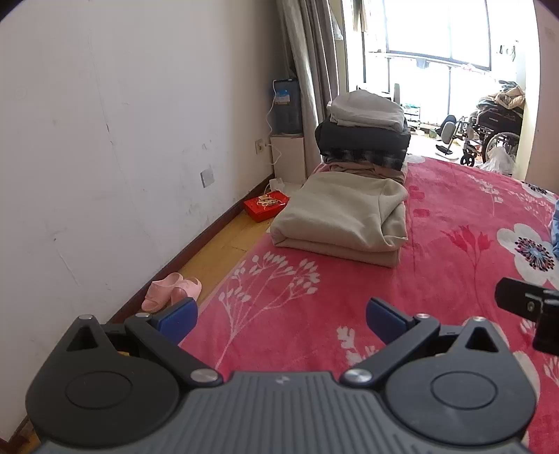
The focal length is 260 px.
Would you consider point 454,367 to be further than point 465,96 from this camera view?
No

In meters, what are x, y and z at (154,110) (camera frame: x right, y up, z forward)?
(-0.519, 0.528, 0.887)

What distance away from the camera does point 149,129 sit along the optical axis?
89.3 centimetres

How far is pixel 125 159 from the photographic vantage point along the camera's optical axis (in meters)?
0.83

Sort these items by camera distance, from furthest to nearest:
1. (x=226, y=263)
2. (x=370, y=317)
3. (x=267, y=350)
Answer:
(x=226, y=263) > (x=267, y=350) > (x=370, y=317)

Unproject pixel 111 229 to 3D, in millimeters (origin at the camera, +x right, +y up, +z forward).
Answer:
(-641, 33, 838)

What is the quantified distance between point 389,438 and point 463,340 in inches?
1.96

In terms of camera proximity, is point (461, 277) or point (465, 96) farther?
point (465, 96)

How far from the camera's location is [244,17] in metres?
1.12

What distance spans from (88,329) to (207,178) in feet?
4.23

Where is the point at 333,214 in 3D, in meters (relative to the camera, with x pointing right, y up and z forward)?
(0.093, 0.043, 0.464)

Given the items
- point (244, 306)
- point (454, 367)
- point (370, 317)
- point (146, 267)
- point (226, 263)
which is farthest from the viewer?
point (226, 263)

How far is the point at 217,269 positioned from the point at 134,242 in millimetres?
413

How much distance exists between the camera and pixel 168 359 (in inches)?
2.58

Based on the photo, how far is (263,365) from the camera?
0.974 feet

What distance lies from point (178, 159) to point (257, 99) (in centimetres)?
71.3

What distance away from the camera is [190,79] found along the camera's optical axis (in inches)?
39.08

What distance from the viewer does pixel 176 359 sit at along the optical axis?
2.60 inches

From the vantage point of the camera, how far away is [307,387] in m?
0.06

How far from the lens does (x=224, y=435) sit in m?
0.04

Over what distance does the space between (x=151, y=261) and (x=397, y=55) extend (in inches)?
132.44

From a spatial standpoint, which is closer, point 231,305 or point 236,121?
point 231,305

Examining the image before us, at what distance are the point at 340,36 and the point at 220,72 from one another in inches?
43.58
